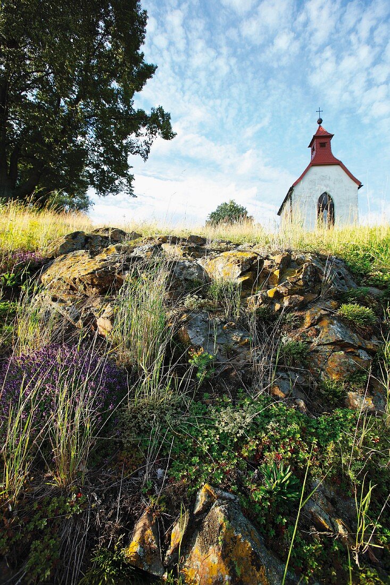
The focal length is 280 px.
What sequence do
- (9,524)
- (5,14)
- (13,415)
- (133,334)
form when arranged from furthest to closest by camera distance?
(5,14)
(133,334)
(13,415)
(9,524)

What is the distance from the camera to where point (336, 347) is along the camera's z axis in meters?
3.26

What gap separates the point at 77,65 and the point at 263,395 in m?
15.8

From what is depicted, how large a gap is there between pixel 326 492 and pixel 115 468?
1.58 m

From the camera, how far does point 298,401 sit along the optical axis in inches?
105

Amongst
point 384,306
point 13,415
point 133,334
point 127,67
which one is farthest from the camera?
point 127,67

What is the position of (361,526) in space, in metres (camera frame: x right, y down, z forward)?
(1.08, 1.52, 1.79)

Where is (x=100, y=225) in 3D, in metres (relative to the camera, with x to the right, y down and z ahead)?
(-2.92, -2.06, 8.51)

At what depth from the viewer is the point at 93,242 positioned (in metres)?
5.43

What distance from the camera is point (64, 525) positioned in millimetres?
1773

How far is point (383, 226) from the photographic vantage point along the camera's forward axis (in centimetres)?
656

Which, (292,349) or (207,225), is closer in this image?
(292,349)

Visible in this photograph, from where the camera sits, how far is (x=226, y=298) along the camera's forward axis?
384 centimetres

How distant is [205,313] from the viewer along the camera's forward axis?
12.0 feet

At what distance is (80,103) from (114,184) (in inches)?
160

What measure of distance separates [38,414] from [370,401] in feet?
9.94

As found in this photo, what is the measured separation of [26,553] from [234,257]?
12.8 feet

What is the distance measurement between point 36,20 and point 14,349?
1523 centimetres

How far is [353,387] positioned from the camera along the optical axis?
9.45ft

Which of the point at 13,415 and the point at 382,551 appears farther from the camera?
the point at 13,415

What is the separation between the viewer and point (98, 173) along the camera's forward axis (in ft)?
50.4

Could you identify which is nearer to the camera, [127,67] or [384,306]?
[384,306]

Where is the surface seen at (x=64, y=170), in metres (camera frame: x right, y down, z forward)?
(-6.88, -6.41, 14.57)
